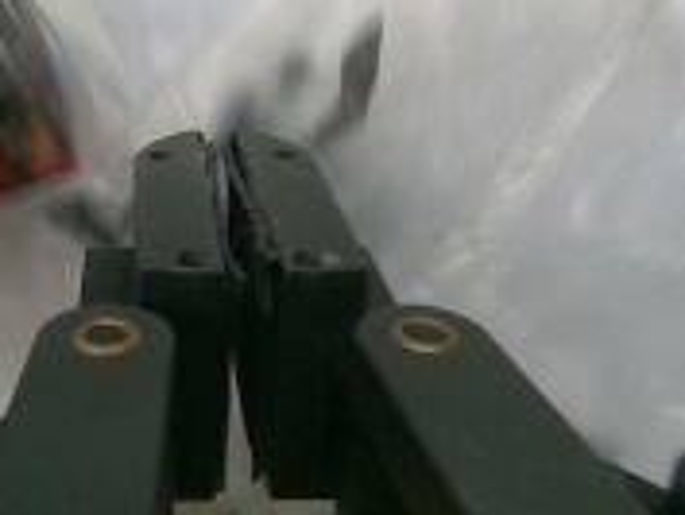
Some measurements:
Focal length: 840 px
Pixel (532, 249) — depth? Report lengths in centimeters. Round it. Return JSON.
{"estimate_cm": 13}
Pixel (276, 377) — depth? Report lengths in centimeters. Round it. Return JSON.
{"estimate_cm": 8}
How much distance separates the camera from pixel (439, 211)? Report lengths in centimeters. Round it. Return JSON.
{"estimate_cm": 14}
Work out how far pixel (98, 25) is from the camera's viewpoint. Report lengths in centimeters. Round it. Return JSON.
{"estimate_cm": 15}
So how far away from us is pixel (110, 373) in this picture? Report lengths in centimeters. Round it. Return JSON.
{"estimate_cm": 7}
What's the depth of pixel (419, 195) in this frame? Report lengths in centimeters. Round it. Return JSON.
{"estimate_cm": 14}
